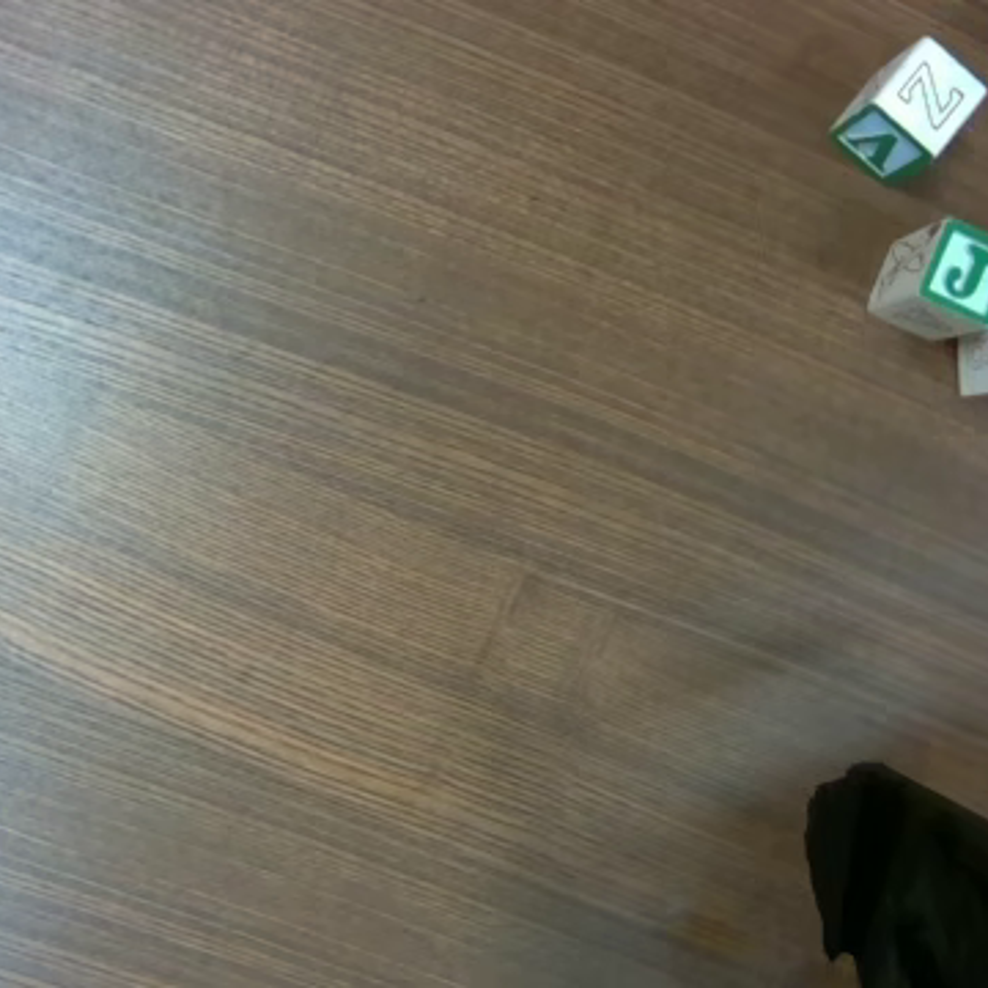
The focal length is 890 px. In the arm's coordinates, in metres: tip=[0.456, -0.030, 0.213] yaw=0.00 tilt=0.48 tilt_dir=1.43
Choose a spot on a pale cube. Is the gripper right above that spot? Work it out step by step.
Pale cube: at (918, 100)
Spot straight below the gripper: (357, 600)
Error right in the image ≈ 0.191 m
Error up in the image ≈ 0.175 m
Image right, in the arm's axes = (cos(yaw), sin(yaw)) = (cos(0.00), sin(0.00)) = (1.000, 0.000)
Image up, in the arm's axes = (-sin(yaw), cos(yaw)) = (0.000, 1.000)
Move = error right * image right + error up * image up = 0.191 * (1.000, 0.000) + 0.175 * (0.000, 1.000) = (0.191, 0.175) m
New position = tip + move = (0.456, -0.030) + (0.191, 0.175) = (0.647, 0.145) m
Length of the move = sqrt(0.191^2 + 0.175^2) = 0.259 m
Lined up (within 0.02 m)? 0.259 >= 0.02, so no
